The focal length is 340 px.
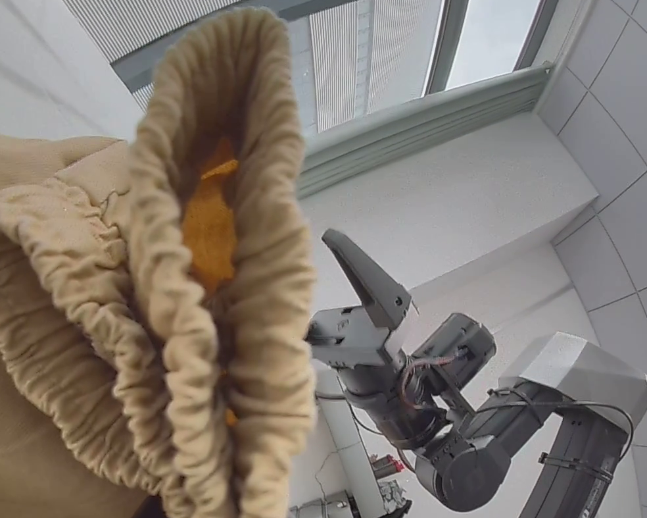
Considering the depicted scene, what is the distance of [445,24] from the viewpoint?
169.9 centimetres

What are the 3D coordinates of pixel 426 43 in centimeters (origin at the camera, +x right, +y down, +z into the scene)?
(59.9, -111.1, 171.5)

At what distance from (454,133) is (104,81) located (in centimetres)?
211.6

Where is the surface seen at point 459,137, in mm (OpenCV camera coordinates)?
(944, -804, 2322)

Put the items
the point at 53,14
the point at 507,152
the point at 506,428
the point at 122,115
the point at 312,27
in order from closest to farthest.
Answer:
1. the point at 506,428
2. the point at 53,14
3. the point at 122,115
4. the point at 312,27
5. the point at 507,152

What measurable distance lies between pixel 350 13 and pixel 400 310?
1.52 m

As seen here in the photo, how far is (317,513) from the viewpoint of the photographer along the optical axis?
75.02 inches

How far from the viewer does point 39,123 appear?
303mm

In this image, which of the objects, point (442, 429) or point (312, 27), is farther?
point (312, 27)

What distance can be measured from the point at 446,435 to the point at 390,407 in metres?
0.07

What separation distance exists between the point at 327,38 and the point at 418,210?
1.11 metres

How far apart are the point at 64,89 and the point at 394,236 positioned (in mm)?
1852

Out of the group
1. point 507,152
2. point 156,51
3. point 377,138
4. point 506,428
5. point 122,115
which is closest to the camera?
point 506,428

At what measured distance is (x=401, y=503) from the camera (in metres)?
2.00

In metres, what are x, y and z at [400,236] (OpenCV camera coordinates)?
(0.450, -0.132, 2.077)

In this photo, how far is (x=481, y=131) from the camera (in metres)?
2.35

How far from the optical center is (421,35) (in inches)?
64.63

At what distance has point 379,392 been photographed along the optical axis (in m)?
0.28

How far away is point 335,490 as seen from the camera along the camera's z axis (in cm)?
220.9

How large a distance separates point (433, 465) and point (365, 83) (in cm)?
184.5

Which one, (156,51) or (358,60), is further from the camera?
(358,60)

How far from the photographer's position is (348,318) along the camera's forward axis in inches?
10.86

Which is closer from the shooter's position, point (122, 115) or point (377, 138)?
point (122, 115)
